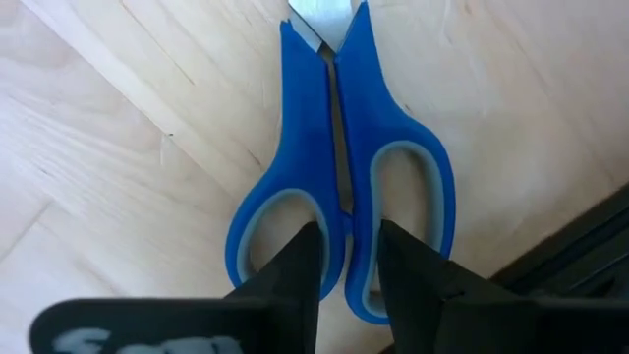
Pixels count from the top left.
What's the camera depth reading for pixel <428, 276> (centimeters)? Round it. Just the number.
7
Which one's nearer, pixel <56, 204> or pixel <441, 287>?
pixel <441, 287>
Give me the depth of pixel <383, 134>. Measure in centimeters. Round it. Just the number.
9
